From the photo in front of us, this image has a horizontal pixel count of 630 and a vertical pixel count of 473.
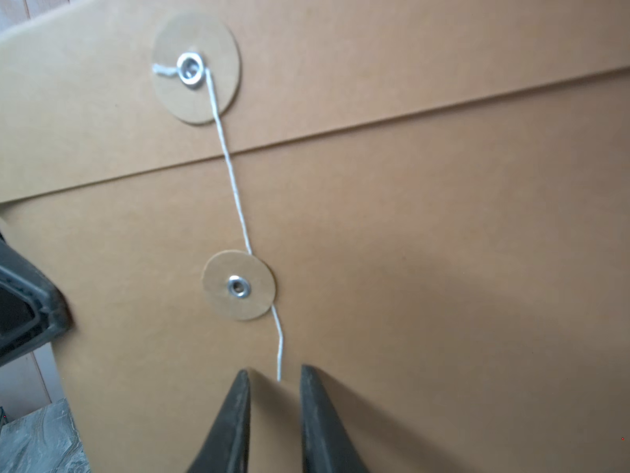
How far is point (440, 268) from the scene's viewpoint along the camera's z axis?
7.9 centimetres

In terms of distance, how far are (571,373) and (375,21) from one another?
0.098 meters

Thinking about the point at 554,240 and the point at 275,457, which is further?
the point at 275,457

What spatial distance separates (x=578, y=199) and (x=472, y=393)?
5.7 centimetres

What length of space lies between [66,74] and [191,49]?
43mm

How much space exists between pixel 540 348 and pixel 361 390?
51mm

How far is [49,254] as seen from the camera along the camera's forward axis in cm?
9.2

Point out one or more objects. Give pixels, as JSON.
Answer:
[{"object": "white string", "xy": [239, 213]}]

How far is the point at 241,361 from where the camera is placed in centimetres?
9.4

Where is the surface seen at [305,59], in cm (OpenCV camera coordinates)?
(-0.3, -4.1, 6.5)

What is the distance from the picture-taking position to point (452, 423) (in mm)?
93

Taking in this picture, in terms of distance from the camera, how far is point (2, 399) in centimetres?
46.8

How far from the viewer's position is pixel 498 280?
77 mm

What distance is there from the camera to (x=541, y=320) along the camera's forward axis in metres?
0.079

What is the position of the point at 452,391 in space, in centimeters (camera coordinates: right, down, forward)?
(4.2, 4.5, 9.0)

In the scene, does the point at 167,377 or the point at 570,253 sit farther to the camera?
the point at 167,377

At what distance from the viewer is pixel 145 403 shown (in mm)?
108
